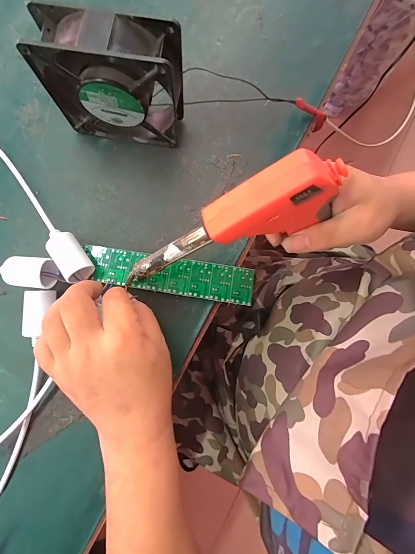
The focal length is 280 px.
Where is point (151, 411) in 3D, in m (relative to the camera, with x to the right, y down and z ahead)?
(-0.043, 0.098, 0.215)

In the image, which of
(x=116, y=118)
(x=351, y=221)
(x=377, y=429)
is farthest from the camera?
(x=116, y=118)

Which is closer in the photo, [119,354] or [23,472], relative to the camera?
[119,354]

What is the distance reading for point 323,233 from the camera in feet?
0.770

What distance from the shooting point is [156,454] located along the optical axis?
0.710 ft

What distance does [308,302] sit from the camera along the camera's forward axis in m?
0.315

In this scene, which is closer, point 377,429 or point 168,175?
point 377,429

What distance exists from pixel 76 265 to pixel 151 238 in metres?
0.083

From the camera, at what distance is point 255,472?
0.745 feet

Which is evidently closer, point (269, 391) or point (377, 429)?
point (377, 429)

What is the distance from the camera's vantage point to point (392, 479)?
185 millimetres

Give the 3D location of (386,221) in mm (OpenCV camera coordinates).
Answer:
(140, -46, 236)

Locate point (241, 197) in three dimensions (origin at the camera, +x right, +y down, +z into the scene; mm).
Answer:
(22, -55, 190)

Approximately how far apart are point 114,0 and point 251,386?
50.0 centimetres

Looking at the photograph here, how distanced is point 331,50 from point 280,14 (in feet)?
0.255

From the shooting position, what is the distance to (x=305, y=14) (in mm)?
331

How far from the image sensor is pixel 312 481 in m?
0.192

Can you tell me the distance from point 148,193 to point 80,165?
0.279ft

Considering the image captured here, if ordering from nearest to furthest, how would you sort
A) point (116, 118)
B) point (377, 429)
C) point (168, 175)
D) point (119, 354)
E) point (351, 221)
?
point (377, 429)
point (119, 354)
point (351, 221)
point (116, 118)
point (168, 175)

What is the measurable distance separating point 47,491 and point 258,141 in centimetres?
41.5

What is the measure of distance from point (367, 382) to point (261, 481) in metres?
0.110

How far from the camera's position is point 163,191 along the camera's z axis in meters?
0.305

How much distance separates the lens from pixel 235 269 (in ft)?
0.935
